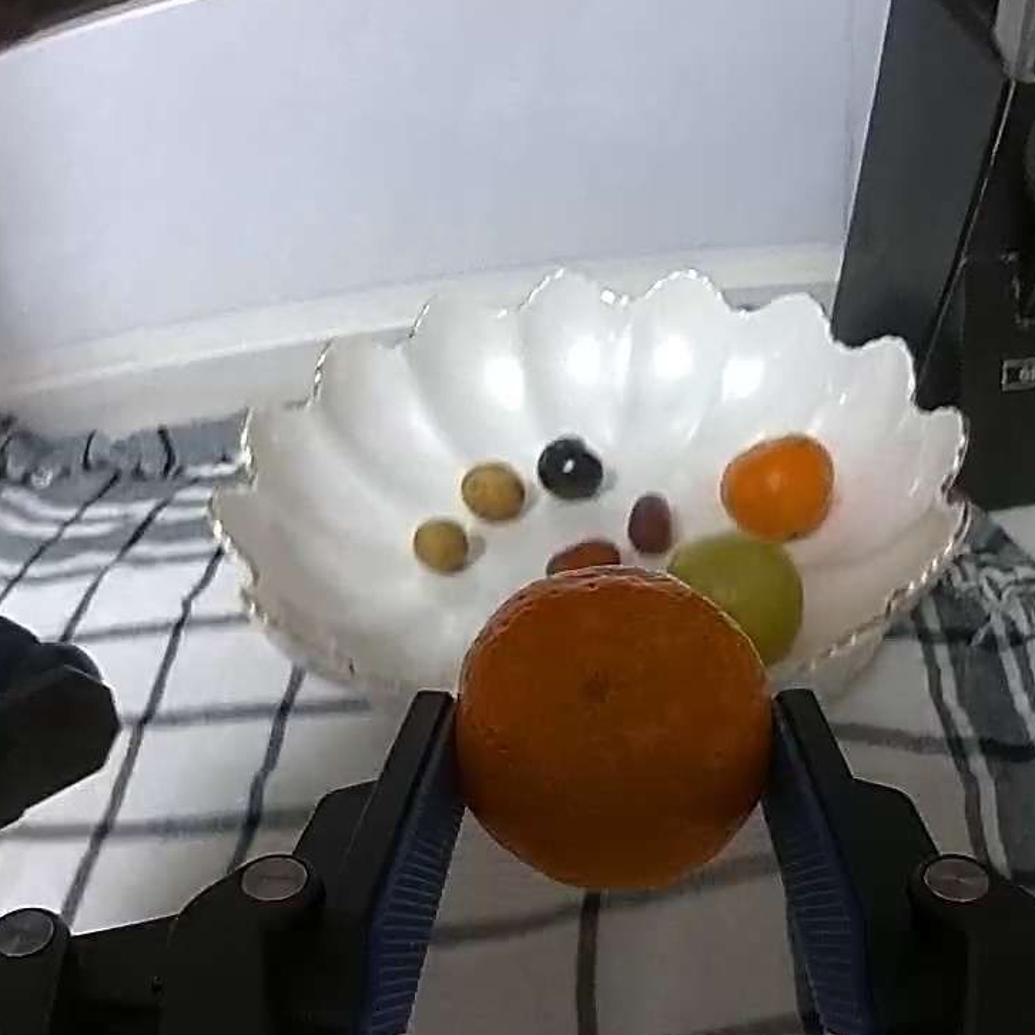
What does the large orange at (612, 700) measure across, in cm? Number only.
4.1
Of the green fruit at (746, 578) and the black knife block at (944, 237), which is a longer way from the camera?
black knife block
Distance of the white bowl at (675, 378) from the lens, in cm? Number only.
43.1
